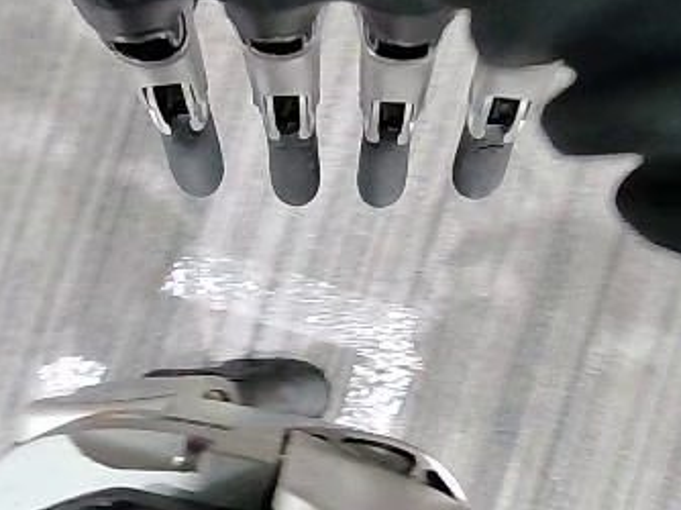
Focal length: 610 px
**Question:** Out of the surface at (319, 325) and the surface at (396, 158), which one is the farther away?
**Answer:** surface at (319, 325)

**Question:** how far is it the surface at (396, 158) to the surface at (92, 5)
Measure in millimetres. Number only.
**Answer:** 95

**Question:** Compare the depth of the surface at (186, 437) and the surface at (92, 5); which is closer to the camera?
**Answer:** surface at (92, 5)

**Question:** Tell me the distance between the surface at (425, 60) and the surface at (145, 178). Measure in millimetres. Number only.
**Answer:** 493

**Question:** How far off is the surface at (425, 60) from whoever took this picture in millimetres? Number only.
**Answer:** 142

